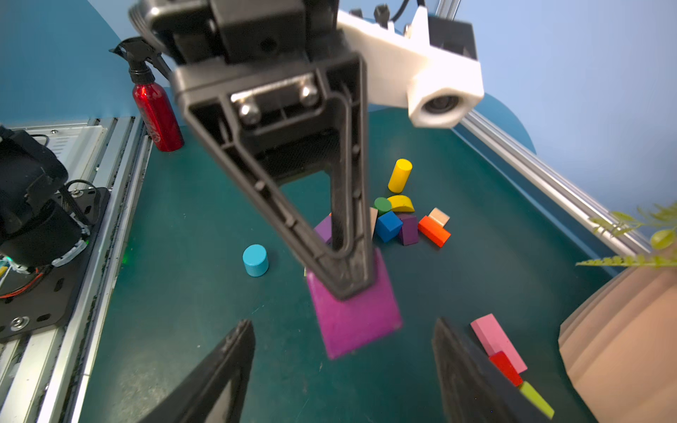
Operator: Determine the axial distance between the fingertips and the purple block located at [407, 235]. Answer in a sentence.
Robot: Along the gripper's pointing direction, the purple block located at [407, 235] lies ahead of the fingertips by 26.5 centimeters.
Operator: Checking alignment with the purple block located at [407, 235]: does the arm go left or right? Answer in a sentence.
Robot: For alignment with the purple block located at [407, 235], the direction of travel is right.
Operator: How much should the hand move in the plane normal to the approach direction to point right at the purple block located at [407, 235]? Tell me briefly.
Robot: You'd move 11.1 centimeters right and 13.8 centimeters down.
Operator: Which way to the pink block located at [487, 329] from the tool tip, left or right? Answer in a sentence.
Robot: For alignment with the pink block located at [487, 329], the direction of travel is right.
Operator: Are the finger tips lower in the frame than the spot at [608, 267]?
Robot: Yes.
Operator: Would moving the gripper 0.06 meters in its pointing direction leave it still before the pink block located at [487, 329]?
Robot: yes
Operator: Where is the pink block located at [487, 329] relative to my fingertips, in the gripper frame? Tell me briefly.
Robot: Shift 19.1 centimeters right, 19.0 centimeters down and 14.3 centimeters forward.
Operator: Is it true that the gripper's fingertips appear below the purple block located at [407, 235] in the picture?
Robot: Yes.
